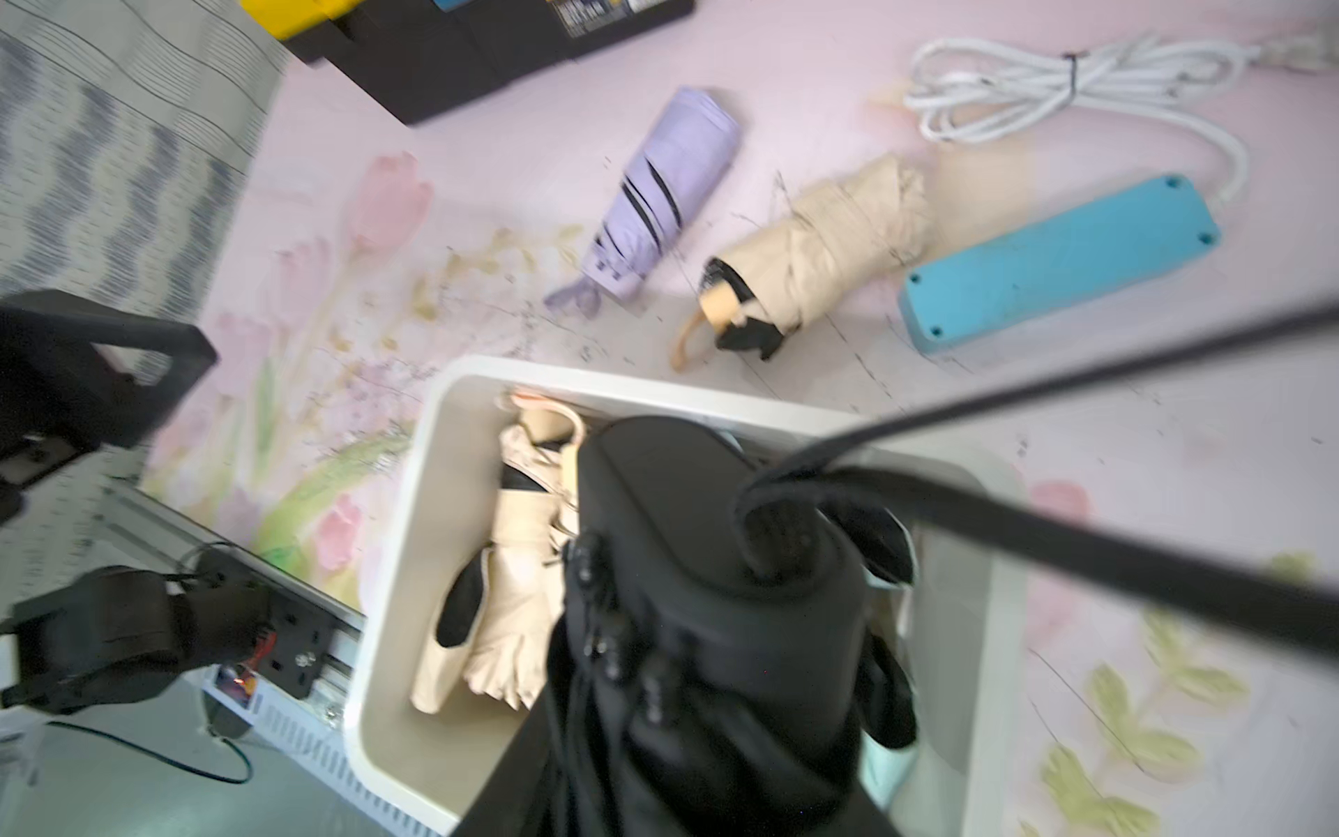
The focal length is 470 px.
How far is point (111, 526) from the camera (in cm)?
56.1
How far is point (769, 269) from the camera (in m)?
0.30
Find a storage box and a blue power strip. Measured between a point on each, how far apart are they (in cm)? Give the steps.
Storage box: at (425, 759), depth ≈ 24.6 cm
Blue power strip: at (1141, 231), depth ≈ 27.4 cm
Difference in the image plane ≈ 48.7 cm
Depth difference = 27.4 − 24.6 = 2.8 cm
Distance = √(difference in the image plane² + depth difference²) = √(48.7² + 2.8²) = 48.8 cm
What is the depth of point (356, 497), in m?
0.46
